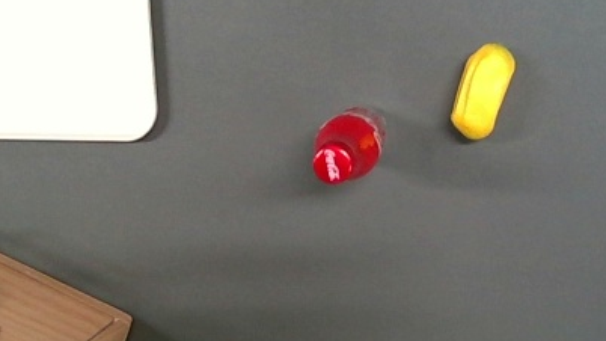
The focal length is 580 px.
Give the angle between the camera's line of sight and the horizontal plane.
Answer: 75 degrees
